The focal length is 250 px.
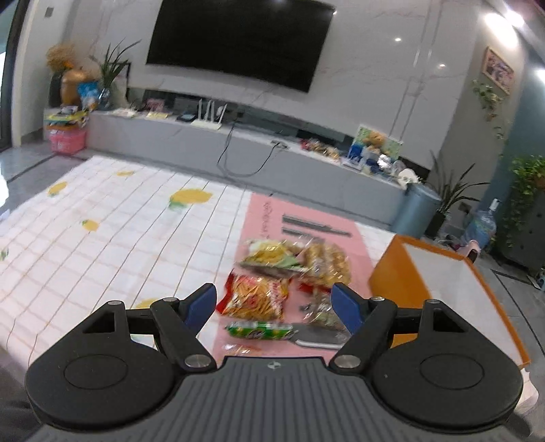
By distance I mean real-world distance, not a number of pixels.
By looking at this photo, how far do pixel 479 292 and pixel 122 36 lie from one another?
2.381 m

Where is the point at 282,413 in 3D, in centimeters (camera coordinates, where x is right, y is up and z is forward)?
(0.2, -4.1, 4.5)

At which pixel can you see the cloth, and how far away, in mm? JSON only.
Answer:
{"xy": [112, 218], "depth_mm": 401}

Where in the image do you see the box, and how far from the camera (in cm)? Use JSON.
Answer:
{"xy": [395, 275], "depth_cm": 36.8}

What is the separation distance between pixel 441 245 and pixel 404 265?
1765mm

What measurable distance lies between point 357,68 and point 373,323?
1784 mm

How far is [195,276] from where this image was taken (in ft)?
1.160

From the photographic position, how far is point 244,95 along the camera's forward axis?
1.547 meters

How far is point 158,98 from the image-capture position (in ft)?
5.186

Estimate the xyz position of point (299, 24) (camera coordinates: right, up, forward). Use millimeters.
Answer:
(157, 1247, 1191)

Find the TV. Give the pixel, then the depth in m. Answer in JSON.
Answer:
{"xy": [238, 37], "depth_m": 1.253}

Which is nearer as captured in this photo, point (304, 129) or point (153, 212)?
point (153, 212)

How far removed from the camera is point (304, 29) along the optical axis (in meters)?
1.207

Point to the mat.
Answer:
[327,235]

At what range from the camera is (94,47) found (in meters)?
1.258

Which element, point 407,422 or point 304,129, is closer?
point 407,422

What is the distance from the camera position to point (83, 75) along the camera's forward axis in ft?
4.156

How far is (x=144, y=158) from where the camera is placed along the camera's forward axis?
60.30 inches

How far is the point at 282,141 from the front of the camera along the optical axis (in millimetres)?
1622

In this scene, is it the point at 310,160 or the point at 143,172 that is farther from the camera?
the point at 310,160

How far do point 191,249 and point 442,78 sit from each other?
79.77 inches
